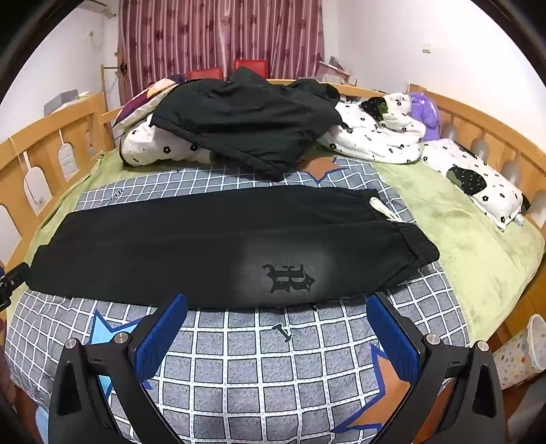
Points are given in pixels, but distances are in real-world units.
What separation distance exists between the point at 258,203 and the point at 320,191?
0.150 m

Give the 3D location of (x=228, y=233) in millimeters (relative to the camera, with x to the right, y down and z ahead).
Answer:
(-85, 1, 358)

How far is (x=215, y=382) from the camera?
0.200 meters

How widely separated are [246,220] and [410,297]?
0.333m

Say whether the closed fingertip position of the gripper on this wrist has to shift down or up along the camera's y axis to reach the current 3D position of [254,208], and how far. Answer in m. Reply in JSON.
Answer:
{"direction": "up", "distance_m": 0.088}

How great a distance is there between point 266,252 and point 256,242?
0.027m

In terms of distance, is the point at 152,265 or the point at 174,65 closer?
the point at 152,265

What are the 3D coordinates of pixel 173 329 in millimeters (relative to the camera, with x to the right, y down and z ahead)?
(-52, 48, 89)

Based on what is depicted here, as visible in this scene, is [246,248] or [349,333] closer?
[349,333]

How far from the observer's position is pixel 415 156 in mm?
766

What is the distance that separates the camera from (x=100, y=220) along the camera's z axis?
41.3 cm

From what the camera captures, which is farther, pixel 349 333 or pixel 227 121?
pixel 227 121

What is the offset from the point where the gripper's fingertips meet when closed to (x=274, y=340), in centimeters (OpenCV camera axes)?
(-0.5, 10.2, 11.9)

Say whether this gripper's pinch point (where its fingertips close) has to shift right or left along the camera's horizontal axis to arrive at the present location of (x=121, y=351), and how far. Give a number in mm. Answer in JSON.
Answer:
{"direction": "left", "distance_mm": 60}

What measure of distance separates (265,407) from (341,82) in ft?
7.545

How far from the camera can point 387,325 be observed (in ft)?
0.273

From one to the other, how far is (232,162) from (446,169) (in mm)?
915

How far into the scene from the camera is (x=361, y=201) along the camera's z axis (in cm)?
46.0

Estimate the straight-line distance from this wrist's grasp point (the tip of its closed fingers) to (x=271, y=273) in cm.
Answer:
17.2

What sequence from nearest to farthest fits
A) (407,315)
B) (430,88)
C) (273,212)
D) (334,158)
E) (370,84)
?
(407,315) < (273,212) < (334,158) < (430,88) < (370,84)

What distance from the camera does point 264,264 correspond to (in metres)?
0.311

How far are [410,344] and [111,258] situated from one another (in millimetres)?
443

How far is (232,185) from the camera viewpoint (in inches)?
21.07

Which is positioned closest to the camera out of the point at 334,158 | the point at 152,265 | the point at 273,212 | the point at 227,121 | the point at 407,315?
the point at 407,315

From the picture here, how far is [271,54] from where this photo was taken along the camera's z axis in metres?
1.722

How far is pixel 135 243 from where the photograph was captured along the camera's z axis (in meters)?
0.337

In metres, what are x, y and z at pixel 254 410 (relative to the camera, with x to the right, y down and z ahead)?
(-0.026, 0.202, 0.177)
